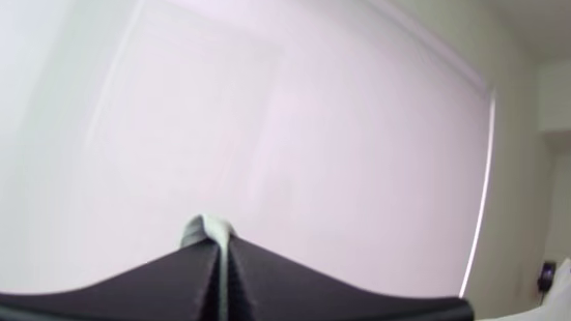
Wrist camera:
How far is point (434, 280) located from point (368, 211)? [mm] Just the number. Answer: 401
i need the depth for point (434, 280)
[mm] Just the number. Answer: 1036
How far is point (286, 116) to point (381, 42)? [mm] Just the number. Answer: 386
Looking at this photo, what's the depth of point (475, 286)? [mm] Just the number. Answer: 1170
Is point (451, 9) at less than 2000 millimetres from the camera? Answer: yes
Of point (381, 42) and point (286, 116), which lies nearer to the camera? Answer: point (286, 116)
